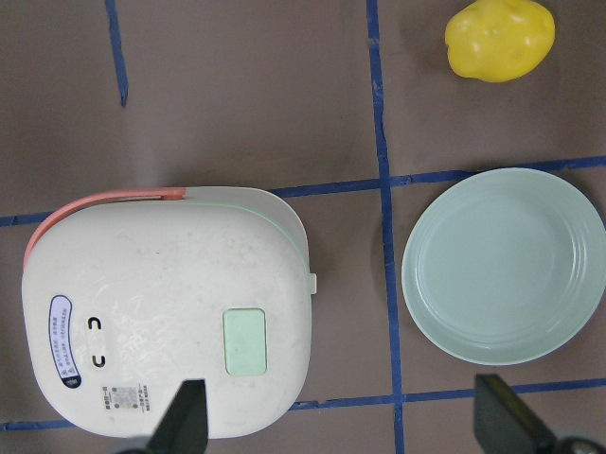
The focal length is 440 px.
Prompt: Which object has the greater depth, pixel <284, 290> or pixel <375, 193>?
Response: Pixel <375, 193>.

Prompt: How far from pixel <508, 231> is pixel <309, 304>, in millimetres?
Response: 247 mm.

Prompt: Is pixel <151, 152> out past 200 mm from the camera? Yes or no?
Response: Yes.

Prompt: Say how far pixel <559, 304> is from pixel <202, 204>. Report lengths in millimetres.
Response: 372 mm.

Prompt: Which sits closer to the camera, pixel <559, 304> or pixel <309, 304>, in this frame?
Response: Pixel <309, 304>.

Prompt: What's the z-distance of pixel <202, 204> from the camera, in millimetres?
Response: 282 mm.

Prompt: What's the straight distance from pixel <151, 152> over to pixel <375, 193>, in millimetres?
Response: 226 mm.

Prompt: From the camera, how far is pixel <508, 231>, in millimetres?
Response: 433 mm.

